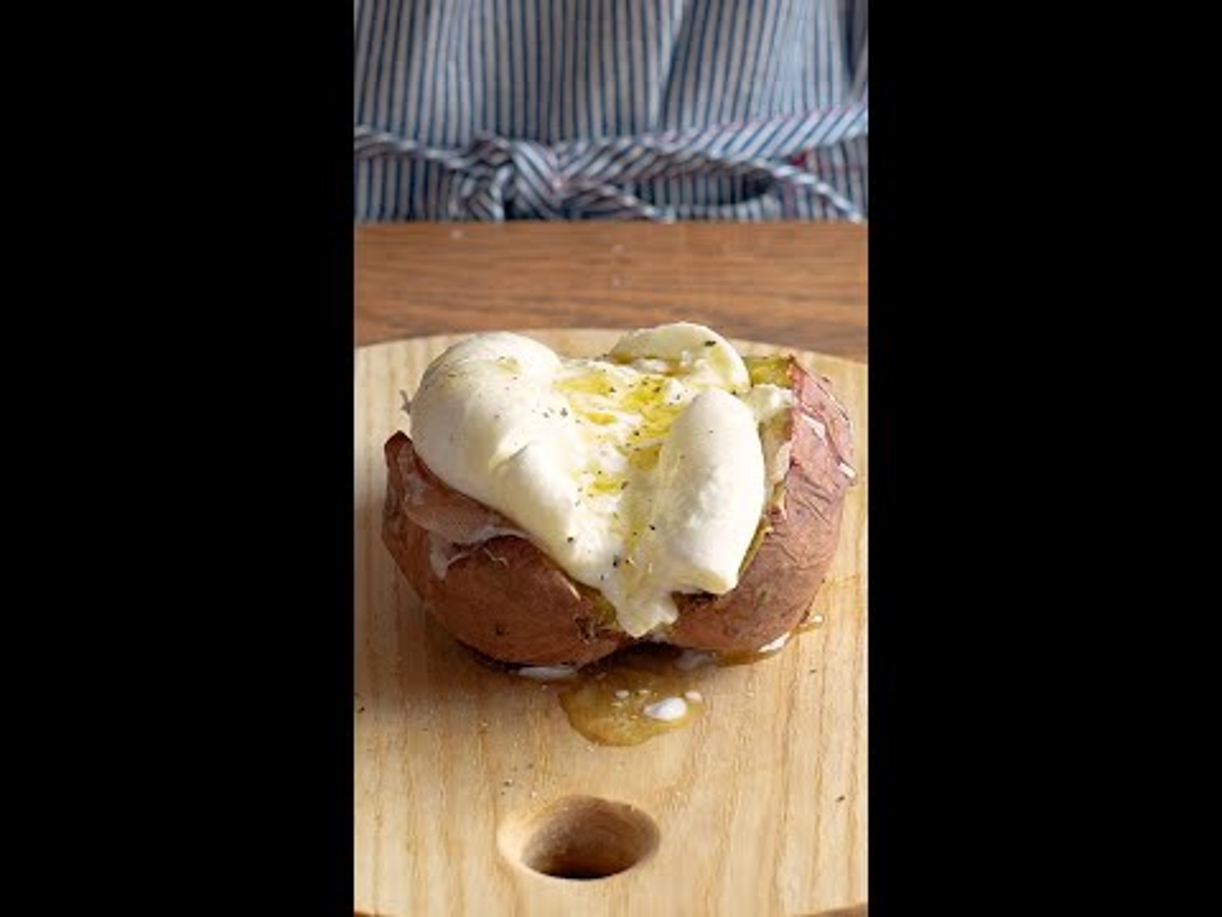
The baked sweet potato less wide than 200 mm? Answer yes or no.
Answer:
yes
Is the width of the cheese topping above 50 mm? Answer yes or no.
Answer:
yes
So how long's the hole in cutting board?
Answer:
36 mm
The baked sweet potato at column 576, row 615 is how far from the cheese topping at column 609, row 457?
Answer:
42 mm
